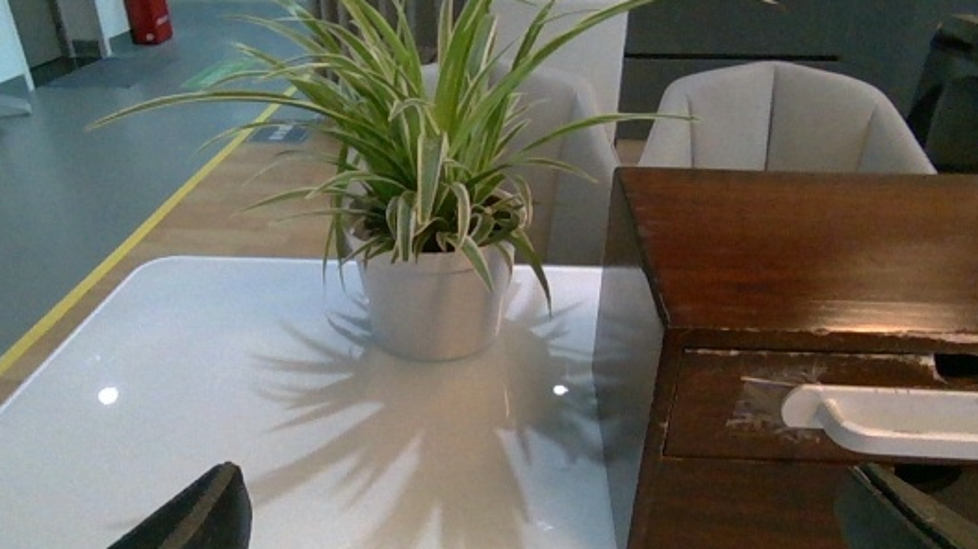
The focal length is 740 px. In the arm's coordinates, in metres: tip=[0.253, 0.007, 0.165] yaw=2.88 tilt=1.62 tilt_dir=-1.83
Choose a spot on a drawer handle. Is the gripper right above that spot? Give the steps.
Drawer handle: at (934, 421)
Spot straight below the gripper: below the image
Error right in the image ≈ 0.259 m
Error up in the image ≈ 0.264 m
Image right, in the arm's axes = (cos(yaw), sin(yaw)) = (cos(2.88), sin(2.88)) = (-0.966, 0.259)
Image up, in the arm's axes = (-sin(yaw), cos(yaw)) = (-0.259, -0.966)
Move = error right × image right + error up × image up = 0.259 × (-0.966, 0.259) + 0.264 × (-0.259, -0.966) = (-0.319, -0.188) m
New position = tip + move = (0.253, 0.007) + (-0.319, -0.188) = (-0.066, -0.181) m
Distance to move = √((-0.319)² + (-0.188)²) = 0.370 m
Lined up (within 0.02 m)? 0.370 ≥ 0.02, so no
